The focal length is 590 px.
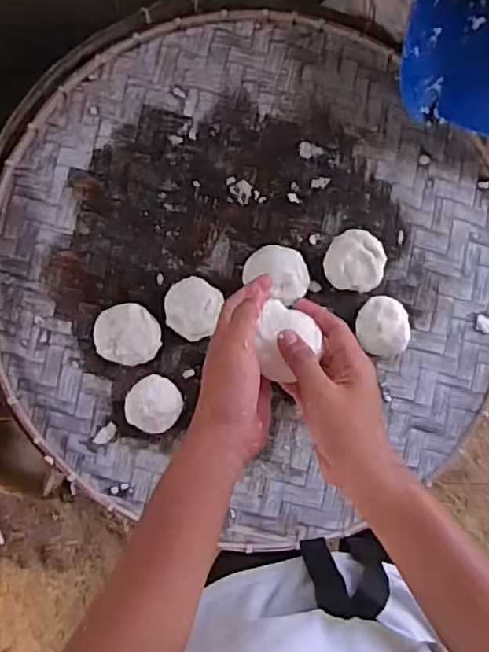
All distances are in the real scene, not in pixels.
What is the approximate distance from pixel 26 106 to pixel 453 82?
0.586 meters

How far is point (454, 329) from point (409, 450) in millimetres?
172

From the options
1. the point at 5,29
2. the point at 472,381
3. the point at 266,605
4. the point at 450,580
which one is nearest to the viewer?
the point at 450,580

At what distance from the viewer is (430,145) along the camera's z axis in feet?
2.671

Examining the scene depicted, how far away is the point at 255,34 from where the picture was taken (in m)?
0.834

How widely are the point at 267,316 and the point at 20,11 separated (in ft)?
2.714

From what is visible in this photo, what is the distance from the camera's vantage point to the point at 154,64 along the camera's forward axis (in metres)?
0.832

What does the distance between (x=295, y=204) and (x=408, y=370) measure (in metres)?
0.268

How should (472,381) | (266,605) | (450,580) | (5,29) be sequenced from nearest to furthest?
(450,580) → (266,605) → (472,381) → (5,29)

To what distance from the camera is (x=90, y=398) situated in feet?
2.620

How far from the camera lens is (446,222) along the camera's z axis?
801 millimetres

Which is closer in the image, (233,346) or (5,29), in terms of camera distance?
(233,346)

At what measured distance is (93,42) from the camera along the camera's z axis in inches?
33.59

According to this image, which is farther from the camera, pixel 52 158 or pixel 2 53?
pixel 2 53

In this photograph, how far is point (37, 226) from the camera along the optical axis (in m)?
0.820

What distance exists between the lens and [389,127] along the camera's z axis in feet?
2.669

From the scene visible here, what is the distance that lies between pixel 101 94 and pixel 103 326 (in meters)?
0.328

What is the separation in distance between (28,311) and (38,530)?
2.517ft

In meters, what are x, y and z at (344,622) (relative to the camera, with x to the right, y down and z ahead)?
(0.078, 0.229, 0.454)

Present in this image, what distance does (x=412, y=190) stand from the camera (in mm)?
803

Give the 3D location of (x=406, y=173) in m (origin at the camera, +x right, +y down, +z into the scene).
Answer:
(0.221, -0.208, 0.805)

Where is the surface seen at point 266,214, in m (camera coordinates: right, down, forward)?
(0.030, -0.150, 0.798)

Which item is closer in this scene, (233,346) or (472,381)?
(233,346)
